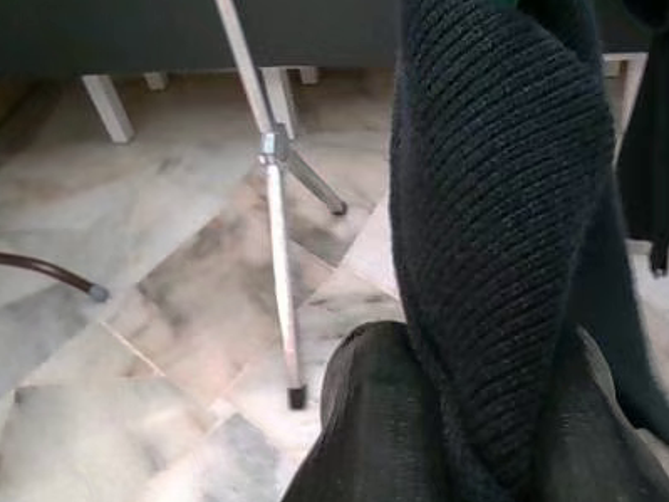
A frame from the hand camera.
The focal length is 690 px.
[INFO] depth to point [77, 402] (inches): 39
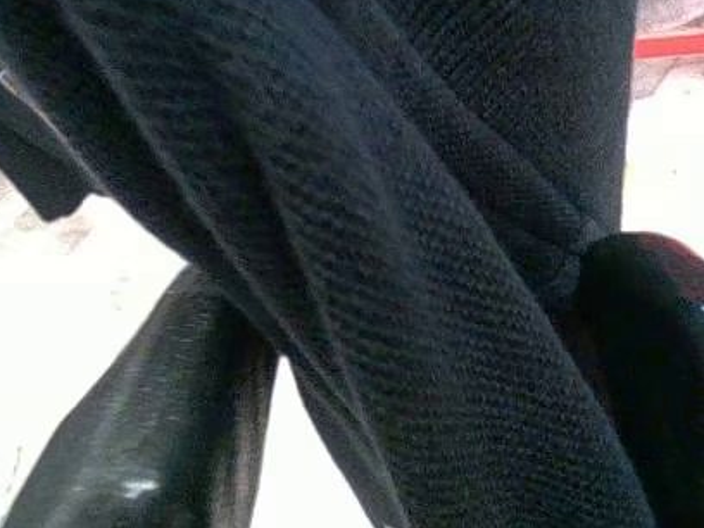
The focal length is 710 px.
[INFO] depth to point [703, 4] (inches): 44
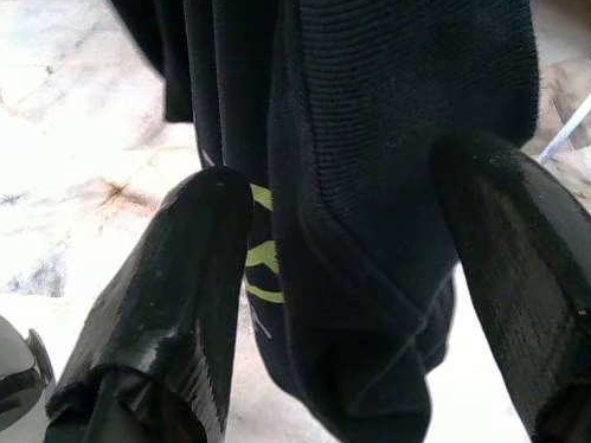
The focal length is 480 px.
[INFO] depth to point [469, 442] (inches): 30
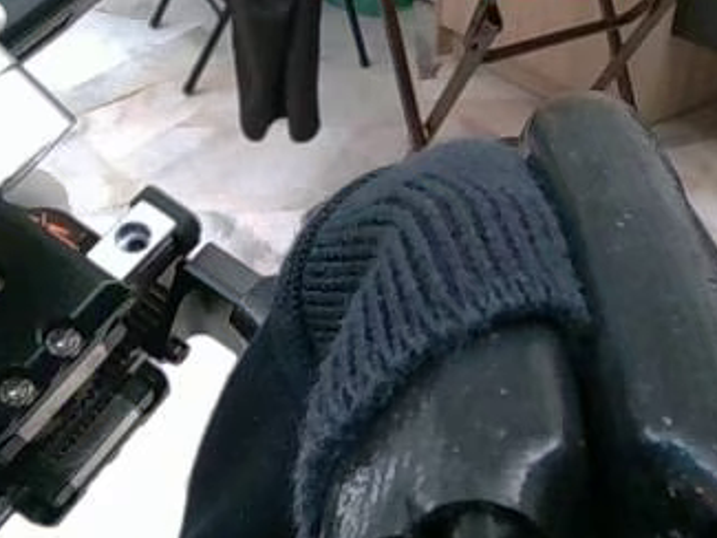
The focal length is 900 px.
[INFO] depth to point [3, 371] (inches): 6
